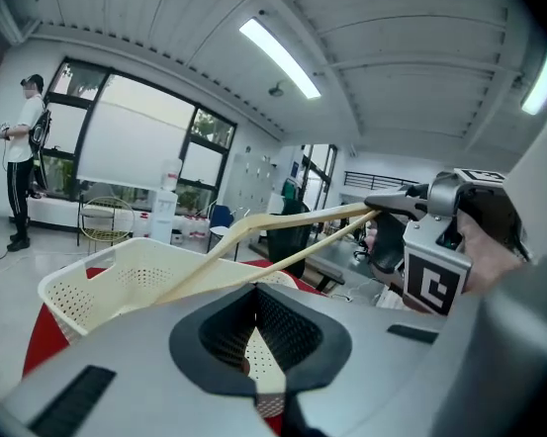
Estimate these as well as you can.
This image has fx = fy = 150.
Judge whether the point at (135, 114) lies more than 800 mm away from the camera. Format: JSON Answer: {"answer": true}
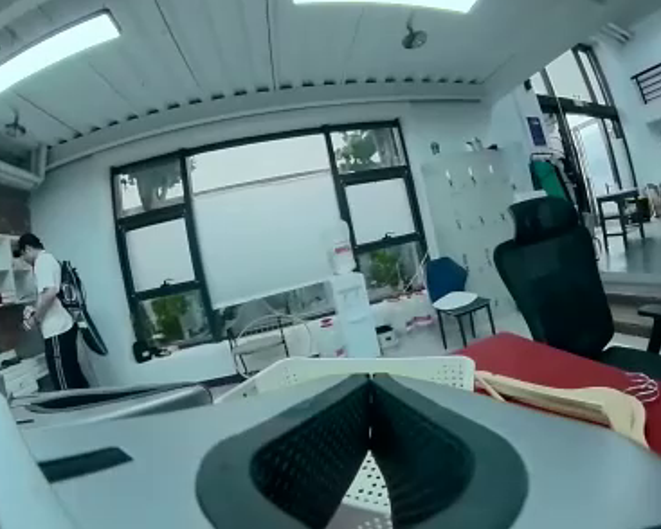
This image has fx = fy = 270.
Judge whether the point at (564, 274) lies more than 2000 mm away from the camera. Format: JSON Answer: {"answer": false}
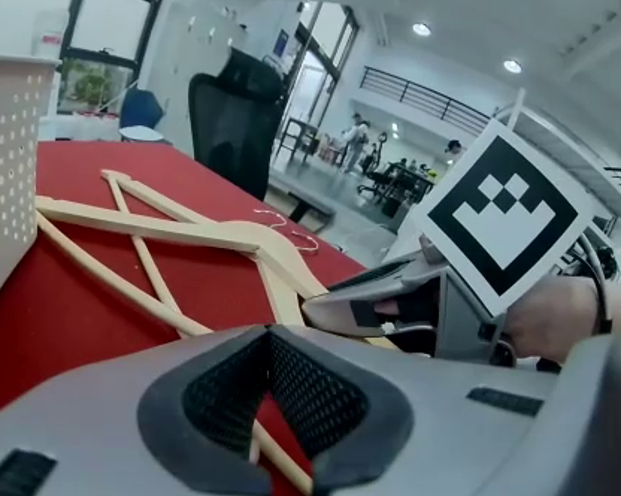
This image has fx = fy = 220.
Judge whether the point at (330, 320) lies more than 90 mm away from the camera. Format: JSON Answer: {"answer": true}
